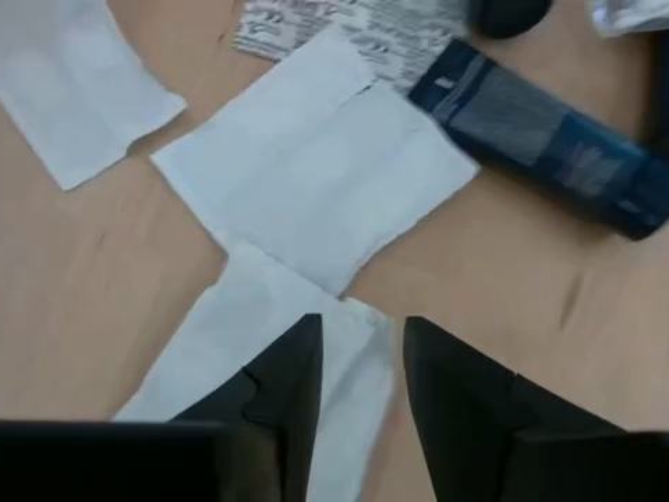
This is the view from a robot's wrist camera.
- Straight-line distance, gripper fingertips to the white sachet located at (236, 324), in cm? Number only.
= 5.9
